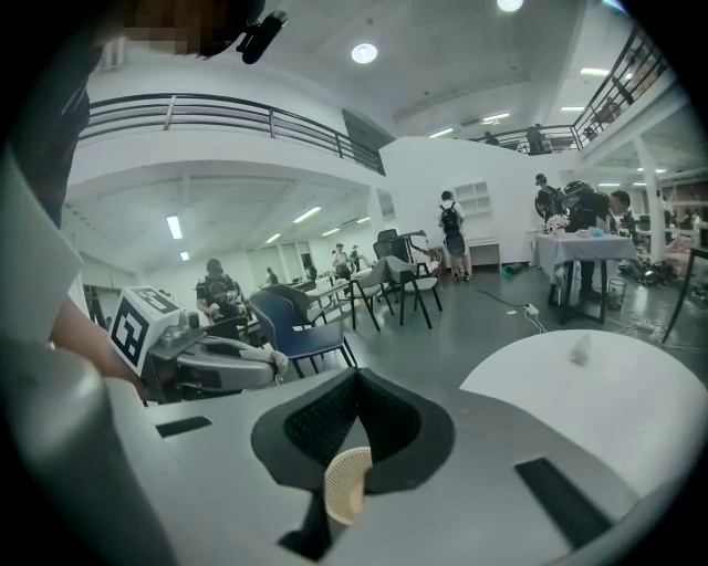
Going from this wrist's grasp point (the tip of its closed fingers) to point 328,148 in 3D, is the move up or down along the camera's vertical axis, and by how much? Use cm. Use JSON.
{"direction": "up", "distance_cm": 287.1}

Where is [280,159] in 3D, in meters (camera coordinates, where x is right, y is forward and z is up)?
(-1.112, 1.955, 1.791)

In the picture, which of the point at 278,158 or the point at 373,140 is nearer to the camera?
the point at 278,158

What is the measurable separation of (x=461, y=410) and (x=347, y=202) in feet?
17.685

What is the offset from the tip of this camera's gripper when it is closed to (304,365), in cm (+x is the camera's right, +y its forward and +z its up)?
(-52.2, 142.7, -77.3)

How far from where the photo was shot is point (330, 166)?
2.665 metres

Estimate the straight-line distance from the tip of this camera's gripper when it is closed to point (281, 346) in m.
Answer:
1.046

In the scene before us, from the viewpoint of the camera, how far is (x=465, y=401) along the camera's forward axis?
0.757m

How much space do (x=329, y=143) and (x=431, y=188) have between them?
259.7cm

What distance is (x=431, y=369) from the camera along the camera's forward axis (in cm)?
110.6

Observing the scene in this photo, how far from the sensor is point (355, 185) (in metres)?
3.425

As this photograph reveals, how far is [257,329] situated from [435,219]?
13.992 feet

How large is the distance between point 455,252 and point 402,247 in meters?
1.094

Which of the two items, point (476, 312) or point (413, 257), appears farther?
point (413, 257)

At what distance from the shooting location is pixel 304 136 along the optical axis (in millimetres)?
2548

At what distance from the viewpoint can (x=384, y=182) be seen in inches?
160.51

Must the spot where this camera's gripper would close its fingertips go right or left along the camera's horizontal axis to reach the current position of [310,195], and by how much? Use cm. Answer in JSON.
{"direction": "left", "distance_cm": 117.7}

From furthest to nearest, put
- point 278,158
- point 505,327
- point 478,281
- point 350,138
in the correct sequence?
point 350,138
point 478,281
point 278,158
point 505,327

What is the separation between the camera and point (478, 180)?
2868mm

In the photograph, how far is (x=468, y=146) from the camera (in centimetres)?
273.8

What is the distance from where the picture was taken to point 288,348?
1011 mm

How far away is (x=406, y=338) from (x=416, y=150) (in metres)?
4.481

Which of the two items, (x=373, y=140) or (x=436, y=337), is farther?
(x=373, y=140)

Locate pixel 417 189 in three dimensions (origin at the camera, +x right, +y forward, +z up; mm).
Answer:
(1533, 3775, 2391)

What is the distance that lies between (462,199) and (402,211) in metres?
1.584

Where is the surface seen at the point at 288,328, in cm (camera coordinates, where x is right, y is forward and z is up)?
(-53.3, 120.5, -35.2)

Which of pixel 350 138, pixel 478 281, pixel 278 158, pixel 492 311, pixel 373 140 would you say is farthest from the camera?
pixel 373 140
